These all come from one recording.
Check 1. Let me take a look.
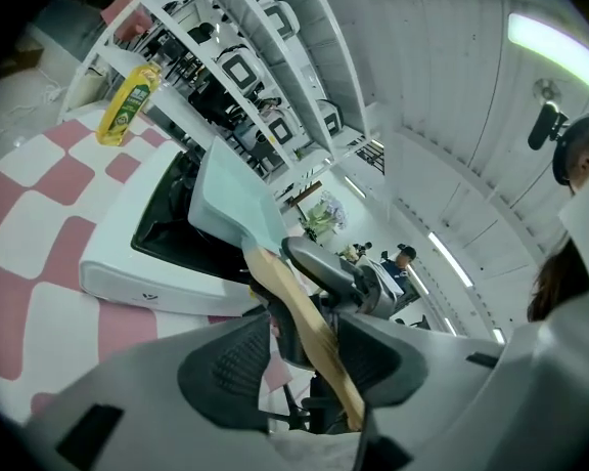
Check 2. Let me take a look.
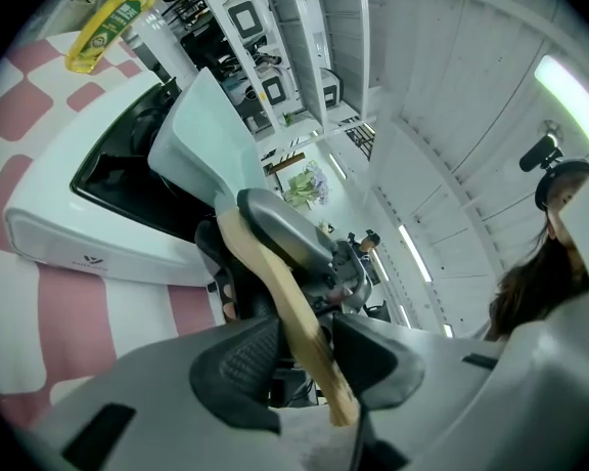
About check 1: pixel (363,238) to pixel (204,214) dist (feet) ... 16.3
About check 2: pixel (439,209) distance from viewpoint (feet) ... 6.1
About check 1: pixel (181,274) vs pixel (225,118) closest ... pixel (181,274)
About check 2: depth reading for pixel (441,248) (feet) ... 6.8
